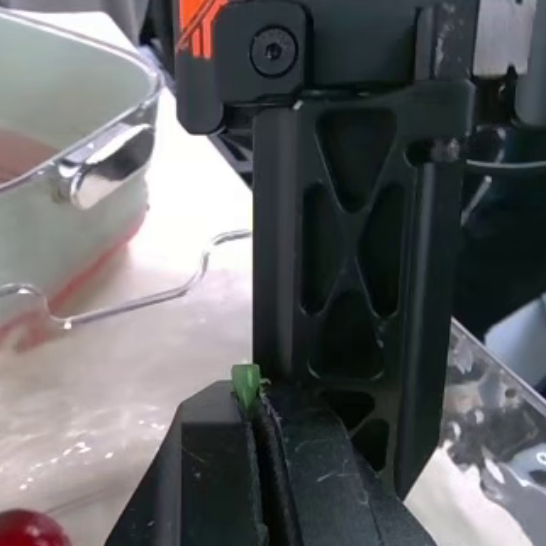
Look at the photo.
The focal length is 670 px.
Query: Suppose a camera move to centre the small handle at (95, 168) is too large. Which side of centre will the small handle at (95, 168) end up on, right or left?
Result: right
Query: Is the claim 'the small handle at (95, 168) is not on the right side of the photo' correct?
Result: yes
